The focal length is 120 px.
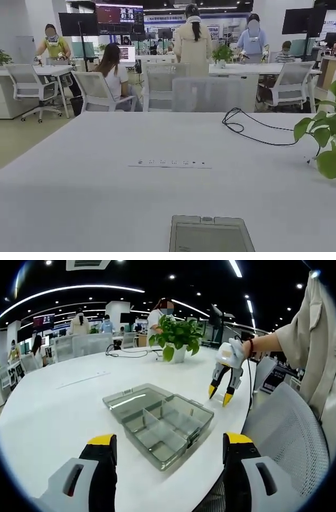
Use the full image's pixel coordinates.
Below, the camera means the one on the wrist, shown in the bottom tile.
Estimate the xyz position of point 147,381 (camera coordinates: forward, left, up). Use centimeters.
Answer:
(47.2, 8.4, 2.0)

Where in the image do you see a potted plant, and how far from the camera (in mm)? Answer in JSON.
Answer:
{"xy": [177, 337], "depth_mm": 655}

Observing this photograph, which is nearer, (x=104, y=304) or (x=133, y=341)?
(x=133, y=341)

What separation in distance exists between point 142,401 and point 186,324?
56.2 centimetres

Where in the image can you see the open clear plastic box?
[174, 452]

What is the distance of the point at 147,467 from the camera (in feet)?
0.533

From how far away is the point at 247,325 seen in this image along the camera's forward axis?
4.173 m

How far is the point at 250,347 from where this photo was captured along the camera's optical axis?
0.283 metres

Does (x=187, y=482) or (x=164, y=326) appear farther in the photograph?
(x=164, y=326)

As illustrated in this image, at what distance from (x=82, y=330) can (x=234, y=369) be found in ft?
7.869

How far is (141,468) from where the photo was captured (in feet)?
0.520

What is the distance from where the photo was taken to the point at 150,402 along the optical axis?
28.8 centimetres

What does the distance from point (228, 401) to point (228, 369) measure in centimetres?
10.5

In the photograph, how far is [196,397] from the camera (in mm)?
387

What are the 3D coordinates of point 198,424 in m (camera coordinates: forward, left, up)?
(0.211, -0.057, -0.075)

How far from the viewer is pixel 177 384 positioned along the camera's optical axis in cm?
46.7

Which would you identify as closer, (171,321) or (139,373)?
(139,373)

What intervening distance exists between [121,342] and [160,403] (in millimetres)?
2955

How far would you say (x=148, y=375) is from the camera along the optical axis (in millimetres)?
519
